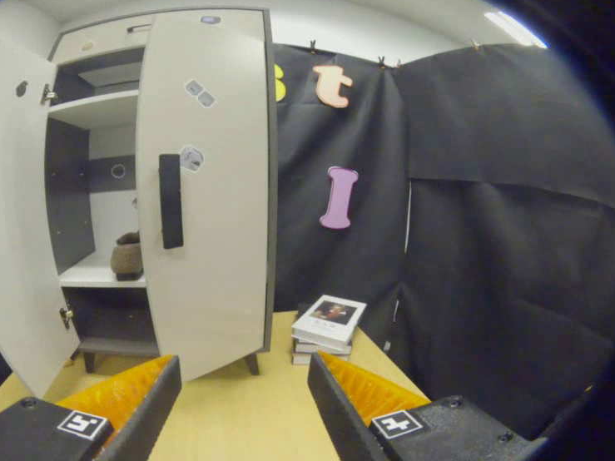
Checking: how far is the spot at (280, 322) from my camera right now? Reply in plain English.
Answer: The spot at (280, 322) sits 91.4 centimetres from the camera.
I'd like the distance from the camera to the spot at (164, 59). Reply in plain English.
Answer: The photo places the spot at (164, 59) at a depth of 29.3 centimetres.
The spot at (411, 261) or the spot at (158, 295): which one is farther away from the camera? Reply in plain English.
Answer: For the spot at (411, 261) versus the spot at (158, 295), the deeper object is the spot at (411, 261).
